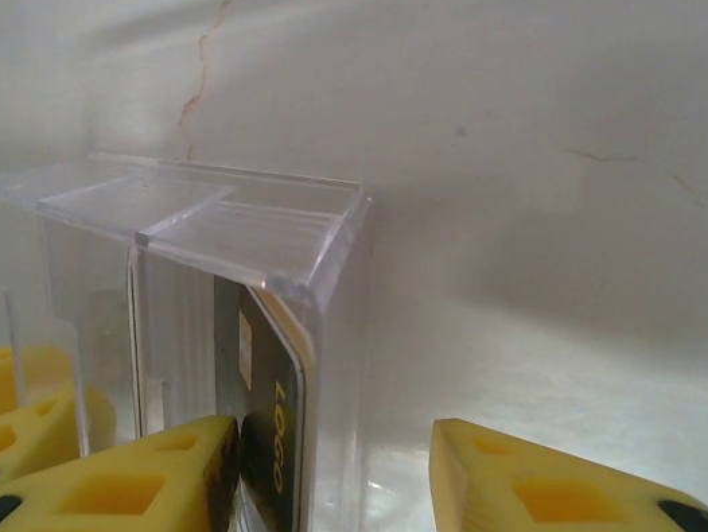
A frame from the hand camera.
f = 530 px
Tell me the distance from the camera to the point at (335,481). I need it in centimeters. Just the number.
13.5
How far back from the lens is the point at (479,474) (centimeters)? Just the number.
7.1
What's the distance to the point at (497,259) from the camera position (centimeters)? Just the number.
11.3
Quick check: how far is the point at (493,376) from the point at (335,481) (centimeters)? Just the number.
4.9
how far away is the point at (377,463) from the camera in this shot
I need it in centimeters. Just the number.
13.9
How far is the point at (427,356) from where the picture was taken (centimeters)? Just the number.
12.6
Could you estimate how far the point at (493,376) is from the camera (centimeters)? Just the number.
12.0
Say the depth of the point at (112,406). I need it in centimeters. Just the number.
14.0
